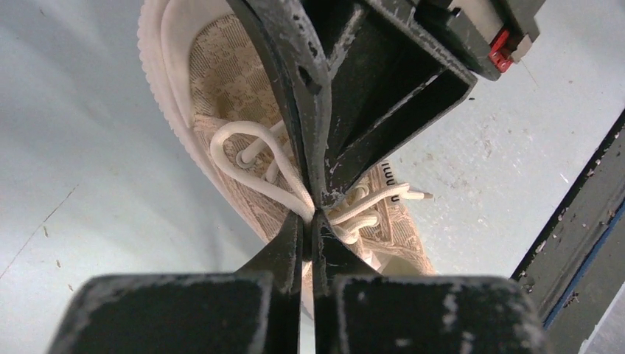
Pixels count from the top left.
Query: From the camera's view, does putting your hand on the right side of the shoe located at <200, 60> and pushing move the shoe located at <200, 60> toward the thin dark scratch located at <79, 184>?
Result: Yes.
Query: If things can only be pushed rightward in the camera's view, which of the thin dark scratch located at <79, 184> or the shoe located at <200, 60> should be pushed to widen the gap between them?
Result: The shoe.
